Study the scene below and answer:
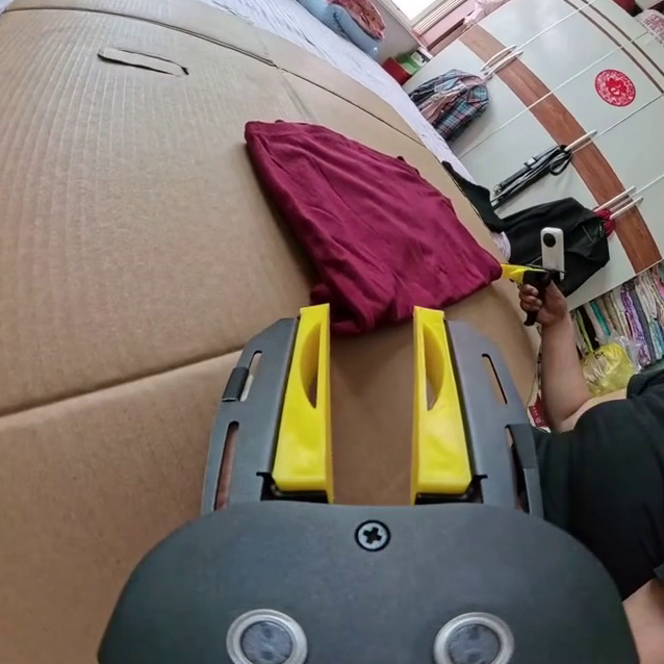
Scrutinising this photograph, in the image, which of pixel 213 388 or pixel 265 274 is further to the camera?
pixel 265 274

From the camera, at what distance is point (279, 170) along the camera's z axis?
1.051ft

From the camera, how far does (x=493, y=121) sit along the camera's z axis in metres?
2.230

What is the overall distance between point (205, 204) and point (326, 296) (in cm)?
14.9

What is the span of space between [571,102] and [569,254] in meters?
1.602

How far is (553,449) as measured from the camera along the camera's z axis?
0.412 metres

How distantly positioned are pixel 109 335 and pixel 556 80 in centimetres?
371.5

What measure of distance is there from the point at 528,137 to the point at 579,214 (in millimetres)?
950

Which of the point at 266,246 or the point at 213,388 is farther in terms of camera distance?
the point at 266,246

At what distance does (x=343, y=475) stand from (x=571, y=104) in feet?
11.557

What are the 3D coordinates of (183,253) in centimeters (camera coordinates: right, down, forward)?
(-12.4, -6.2, 22.2)

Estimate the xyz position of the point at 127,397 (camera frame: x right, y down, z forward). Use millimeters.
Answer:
(-128, 42, 158)

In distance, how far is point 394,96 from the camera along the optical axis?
1564 mm

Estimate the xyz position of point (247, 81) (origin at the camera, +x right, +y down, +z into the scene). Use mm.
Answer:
(-168, -445, 401)

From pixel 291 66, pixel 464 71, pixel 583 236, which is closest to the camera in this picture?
pixel 291 66

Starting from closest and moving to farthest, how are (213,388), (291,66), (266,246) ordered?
(213,388) → (266,246) → (291,66)

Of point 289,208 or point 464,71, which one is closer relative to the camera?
point 289,208

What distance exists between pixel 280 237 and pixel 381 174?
0.366 meters

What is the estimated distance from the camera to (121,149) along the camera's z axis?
20.7 centimetres

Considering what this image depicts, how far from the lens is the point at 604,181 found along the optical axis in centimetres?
169.9

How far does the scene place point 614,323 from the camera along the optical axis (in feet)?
6.535

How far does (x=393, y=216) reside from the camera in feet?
1.570

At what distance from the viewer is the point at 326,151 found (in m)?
0.409
